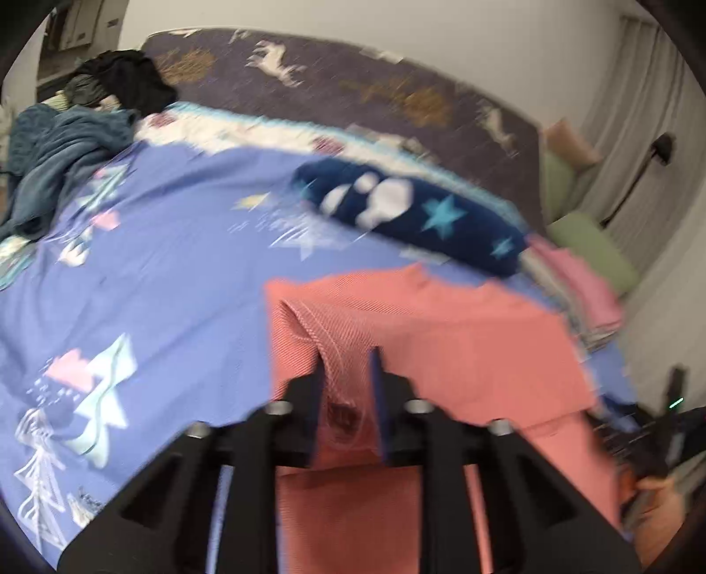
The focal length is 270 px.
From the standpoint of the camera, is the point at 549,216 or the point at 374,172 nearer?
the point at 374,172

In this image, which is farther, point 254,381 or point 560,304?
point 560,304

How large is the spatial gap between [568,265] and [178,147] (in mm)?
842

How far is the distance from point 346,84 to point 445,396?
3.315ft

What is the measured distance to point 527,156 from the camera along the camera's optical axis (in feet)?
3.15

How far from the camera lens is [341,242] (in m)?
0.31

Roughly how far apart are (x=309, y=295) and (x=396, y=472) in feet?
0.47

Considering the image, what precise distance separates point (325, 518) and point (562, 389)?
0.903ft

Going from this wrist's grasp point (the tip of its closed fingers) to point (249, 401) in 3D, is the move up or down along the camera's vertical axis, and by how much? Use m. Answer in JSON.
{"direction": "down", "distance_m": 0.042}

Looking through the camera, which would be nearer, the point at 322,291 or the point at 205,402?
the point at 205,402

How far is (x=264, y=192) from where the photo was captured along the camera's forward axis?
452 millimetres

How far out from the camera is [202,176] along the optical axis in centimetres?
44.8

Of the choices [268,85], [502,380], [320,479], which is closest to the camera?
[320,479]

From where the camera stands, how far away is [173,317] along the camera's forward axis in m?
0.23

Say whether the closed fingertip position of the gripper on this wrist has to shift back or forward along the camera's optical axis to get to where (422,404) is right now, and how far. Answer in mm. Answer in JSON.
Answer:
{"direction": "back", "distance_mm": 53}

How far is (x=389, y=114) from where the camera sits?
2.702 feet

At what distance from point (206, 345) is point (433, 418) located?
0.636ft

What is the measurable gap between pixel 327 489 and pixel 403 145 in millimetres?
864

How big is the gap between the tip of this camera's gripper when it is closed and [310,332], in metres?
0.05

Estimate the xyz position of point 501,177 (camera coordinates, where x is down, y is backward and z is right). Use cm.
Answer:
(-45.7, -93.5, 62.7)

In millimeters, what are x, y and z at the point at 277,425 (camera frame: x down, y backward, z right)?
(41, -71, -21)

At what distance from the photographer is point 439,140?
0.87 m

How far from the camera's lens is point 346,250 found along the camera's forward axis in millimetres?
300

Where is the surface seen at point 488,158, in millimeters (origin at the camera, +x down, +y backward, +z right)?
(-525, -918, 563)

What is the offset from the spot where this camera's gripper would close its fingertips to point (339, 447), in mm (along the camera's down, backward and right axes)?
(52, 0, -5)

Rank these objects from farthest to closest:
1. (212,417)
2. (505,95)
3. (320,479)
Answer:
1. (505,95)
2. (212,417)
3. (320,479)

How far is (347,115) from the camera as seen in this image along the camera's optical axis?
30.90 inches
